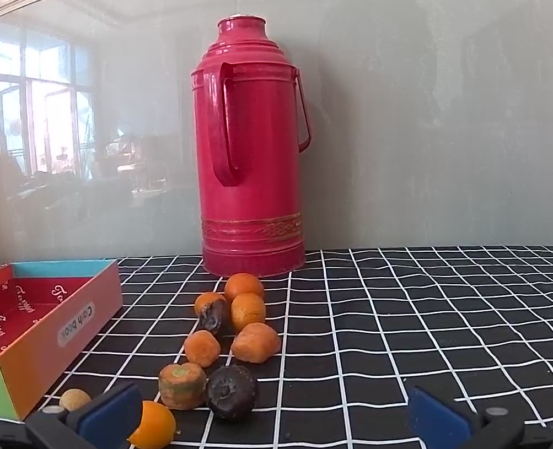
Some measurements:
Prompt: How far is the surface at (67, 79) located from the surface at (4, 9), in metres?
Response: 0.266 m

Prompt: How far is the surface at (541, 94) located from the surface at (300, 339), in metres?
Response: 0.638 m

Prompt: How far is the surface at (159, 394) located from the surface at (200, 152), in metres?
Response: 0.351 m

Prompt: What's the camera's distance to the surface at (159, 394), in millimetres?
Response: 281 mm

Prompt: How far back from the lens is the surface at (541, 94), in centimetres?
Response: 61.5 cm

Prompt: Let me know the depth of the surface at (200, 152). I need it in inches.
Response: 21.6 in

